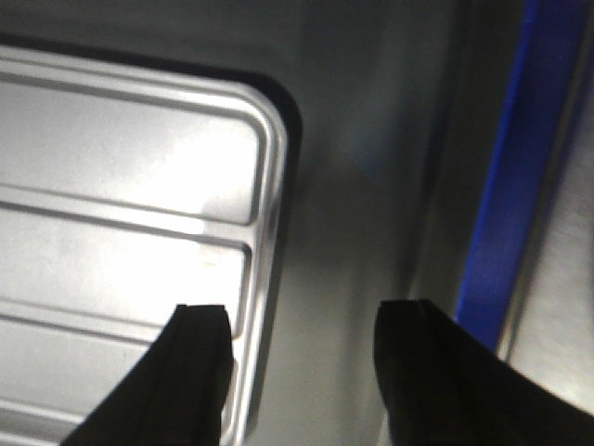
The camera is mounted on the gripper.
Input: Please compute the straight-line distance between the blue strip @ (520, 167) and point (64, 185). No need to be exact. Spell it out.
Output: Fifteen centimetres
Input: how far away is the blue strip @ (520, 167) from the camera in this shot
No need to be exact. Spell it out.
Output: Fourteen centimetres
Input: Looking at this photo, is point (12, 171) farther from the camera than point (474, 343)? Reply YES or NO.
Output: YES
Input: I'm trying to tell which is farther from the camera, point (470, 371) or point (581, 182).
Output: Point (581, 182)
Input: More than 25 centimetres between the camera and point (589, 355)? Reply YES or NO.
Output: NO
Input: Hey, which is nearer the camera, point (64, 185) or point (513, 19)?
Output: Point (513, 19)
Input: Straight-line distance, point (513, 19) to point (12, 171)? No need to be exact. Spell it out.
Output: Sixteen centimetres
